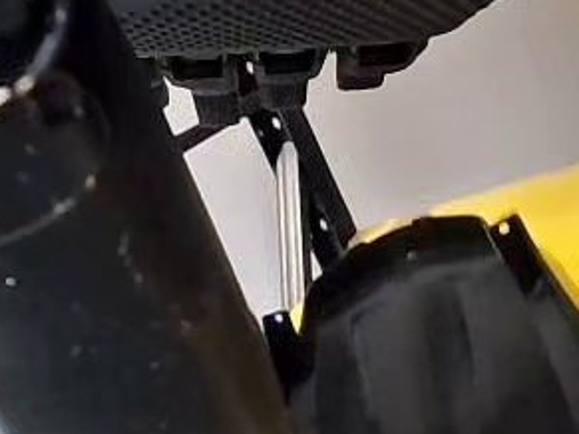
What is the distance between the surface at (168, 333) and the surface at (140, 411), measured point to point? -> 1.0 centimeters
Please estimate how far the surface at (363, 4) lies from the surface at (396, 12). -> 0.5 centimeters
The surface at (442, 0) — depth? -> 7.2 centimeters
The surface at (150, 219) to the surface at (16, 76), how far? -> 1.8 centimeters
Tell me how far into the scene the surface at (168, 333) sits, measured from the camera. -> 6.2 centimeters
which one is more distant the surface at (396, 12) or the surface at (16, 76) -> The surface at (396, 12)
